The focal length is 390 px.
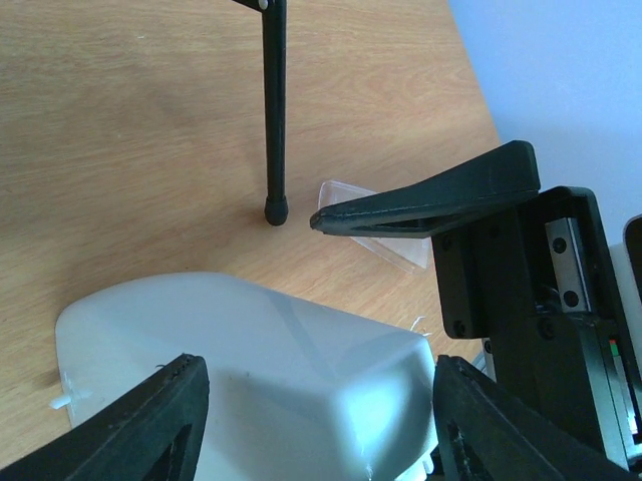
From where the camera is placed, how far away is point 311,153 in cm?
36.3

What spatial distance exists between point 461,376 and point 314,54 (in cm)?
38.3

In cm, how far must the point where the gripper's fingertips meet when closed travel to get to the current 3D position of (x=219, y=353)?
3.4

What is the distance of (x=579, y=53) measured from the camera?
55.9 cm

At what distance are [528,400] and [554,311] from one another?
3.7cm

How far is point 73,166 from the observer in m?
0.24

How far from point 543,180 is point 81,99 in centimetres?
65.9

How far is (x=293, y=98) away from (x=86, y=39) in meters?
0.17

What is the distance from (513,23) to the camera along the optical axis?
601mm

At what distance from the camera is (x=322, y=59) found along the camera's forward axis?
0.40m

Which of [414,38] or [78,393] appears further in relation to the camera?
[414,38]

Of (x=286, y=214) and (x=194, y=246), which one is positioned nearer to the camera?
(x=194, y=246)

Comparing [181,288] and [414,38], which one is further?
[414,38]

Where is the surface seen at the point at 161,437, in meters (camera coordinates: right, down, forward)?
(-0.028, 0.036, 0.070)

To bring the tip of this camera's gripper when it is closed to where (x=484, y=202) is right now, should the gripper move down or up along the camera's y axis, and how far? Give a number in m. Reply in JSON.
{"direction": "up", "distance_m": 0.046}

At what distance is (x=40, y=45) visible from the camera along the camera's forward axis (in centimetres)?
23.9

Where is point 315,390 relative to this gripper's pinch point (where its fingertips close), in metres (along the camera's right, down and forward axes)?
(-0.001, 0.000, -0.009)

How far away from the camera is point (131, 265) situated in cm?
24.7

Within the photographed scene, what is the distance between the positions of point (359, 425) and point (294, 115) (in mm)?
316

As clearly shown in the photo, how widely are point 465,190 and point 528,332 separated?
0.06 meters

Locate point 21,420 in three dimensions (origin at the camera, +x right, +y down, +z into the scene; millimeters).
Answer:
(-151, 93, 198)

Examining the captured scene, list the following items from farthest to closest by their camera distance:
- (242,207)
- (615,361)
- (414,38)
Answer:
1. (414,38)
2. (242,207)
3. (615,361)

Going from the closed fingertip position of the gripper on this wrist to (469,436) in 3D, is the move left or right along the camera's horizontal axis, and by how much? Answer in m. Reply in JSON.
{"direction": "right", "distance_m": 0.028}

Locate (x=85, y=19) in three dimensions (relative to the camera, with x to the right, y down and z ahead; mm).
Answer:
(-155, -145, 259)

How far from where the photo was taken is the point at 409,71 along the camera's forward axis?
1.650 ft

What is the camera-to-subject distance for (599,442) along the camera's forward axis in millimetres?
119

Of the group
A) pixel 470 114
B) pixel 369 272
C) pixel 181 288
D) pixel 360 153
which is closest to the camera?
pixel 181 288
